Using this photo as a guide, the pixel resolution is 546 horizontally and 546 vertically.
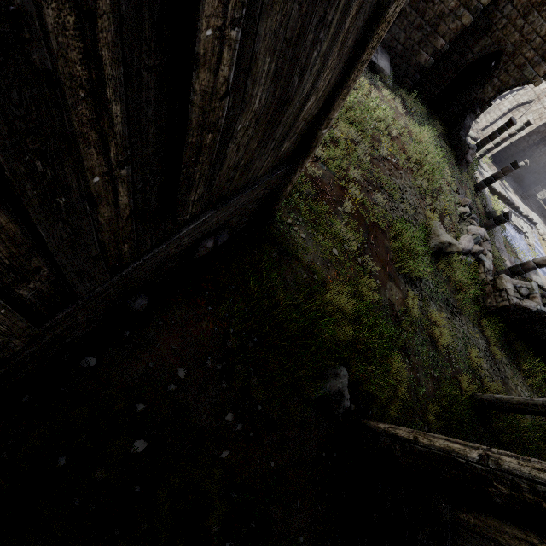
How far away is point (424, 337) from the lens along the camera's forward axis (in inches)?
295

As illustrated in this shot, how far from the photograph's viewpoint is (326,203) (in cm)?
611

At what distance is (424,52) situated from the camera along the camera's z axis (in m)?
14.6

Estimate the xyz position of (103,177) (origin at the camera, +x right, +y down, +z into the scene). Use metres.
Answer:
(-0.75, -0.42, 1.21)

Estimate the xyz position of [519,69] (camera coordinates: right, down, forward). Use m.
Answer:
(13.66, -11.26, 15.10)

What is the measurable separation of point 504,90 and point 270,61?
21.9 m

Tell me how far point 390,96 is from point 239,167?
1431cm

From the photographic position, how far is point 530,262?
524 inches

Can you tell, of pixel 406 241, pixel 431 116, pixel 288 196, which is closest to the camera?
pixel 288 196

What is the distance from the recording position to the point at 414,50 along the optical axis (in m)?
14.6

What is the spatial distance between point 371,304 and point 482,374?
22.3 feet

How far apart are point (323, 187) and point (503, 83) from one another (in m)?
17.7

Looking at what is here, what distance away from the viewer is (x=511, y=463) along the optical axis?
117 inches

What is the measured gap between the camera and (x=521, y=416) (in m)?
9.95

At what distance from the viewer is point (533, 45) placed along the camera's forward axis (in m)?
14.2

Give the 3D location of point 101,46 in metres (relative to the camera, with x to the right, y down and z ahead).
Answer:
(-0.51, -0.68, 0.82)

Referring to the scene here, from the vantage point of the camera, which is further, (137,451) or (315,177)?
(315,177)

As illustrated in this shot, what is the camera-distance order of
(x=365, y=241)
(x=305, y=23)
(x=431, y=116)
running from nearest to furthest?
(x=305, y=23), (x=365, y=241), (x=431, y=116)

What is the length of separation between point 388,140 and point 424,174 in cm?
200

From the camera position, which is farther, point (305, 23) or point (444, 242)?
point (444, 242)

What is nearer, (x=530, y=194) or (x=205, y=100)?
(x=205, y=100)

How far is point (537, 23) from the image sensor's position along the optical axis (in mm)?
13562

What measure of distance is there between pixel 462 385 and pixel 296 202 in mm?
7242
